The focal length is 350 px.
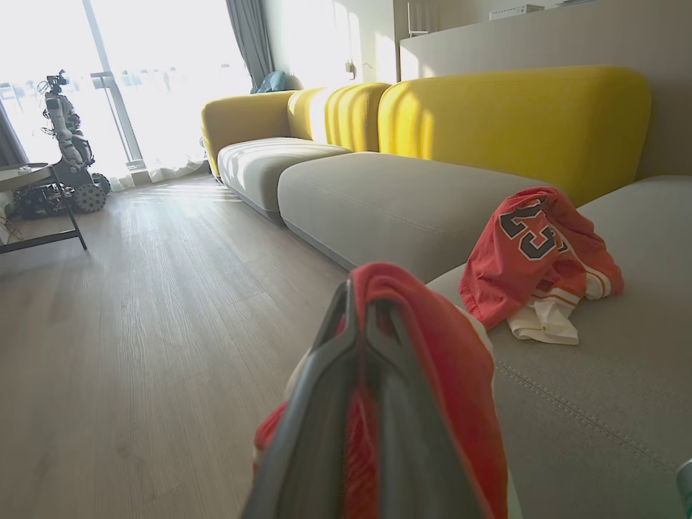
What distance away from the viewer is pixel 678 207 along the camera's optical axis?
73.1 centimetres

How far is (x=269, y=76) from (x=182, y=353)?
3239 mm

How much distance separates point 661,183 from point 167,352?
5.017 feet

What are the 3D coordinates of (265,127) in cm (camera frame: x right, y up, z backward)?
(-64.5, 105.7, -283.6)

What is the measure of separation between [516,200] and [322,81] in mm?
2851

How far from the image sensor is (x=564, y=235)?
1.558 ft

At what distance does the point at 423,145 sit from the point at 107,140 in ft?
10.235

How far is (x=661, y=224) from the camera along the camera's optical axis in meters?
0.659

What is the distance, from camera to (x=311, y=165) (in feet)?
5.125

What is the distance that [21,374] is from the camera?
1.096 meters

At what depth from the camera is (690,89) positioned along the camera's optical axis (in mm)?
913

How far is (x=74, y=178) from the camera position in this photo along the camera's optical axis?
269.3cm

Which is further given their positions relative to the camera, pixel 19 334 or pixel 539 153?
pixel 19 334

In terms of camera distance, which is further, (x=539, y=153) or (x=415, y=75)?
(x=415, y=75)

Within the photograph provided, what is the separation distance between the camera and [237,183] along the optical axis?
7.591ft

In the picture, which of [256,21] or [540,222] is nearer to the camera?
[540,222]

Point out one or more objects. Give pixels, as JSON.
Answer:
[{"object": "red cloth", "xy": [448, 360]}]

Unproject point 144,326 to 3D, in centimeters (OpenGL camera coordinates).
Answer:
(-68.8, -23.0, -124.9)
